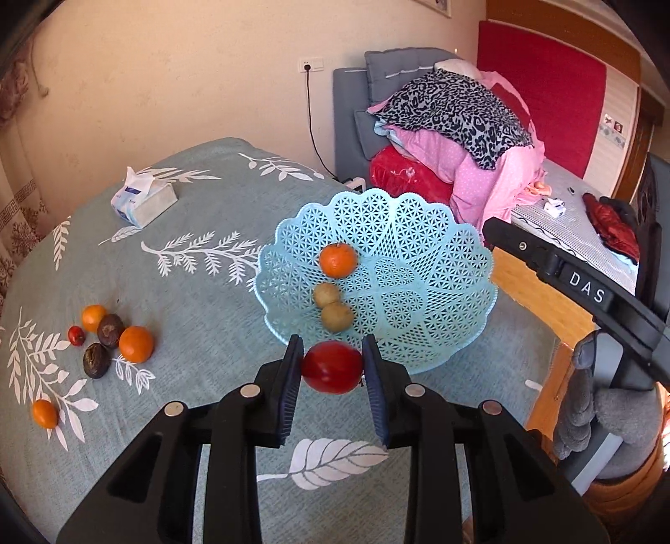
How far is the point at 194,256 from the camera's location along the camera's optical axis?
0.306 metres

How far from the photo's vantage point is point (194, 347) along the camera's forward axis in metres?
0.222

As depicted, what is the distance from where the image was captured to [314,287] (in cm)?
26.6

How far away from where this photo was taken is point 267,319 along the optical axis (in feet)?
0.615

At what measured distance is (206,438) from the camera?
6.1 cm

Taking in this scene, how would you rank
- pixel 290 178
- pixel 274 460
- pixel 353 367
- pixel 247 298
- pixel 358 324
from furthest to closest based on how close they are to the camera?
1. pixel 290 178
2. pixel 247 298
3. pixel 358 324
4. pixel 274 460
5. pixel 353 367

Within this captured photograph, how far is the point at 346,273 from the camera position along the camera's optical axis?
0.861 ft

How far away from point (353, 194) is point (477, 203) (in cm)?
113.8

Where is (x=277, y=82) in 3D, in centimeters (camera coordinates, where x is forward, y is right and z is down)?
(110.7, -30.1, -107.2)

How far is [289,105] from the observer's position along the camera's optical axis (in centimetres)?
125.8

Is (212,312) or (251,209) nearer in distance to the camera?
(212,312)

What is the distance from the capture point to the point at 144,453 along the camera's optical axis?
0.144 feet

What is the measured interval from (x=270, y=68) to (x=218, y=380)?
147.8 cm

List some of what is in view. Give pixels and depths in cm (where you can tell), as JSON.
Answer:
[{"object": "red tomato", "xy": [332, 367], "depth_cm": 10.2}, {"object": "small tomato", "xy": [76, 336]}, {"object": "light blue lattice basket", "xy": [419, 234], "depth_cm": 28.0}, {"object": "tissue box", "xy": [145, 199], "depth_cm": 33.4}]

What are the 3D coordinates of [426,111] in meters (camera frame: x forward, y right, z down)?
(1.197, 0.546, -0.955)

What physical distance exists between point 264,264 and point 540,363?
11.88 inches

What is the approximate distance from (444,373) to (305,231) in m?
0.204
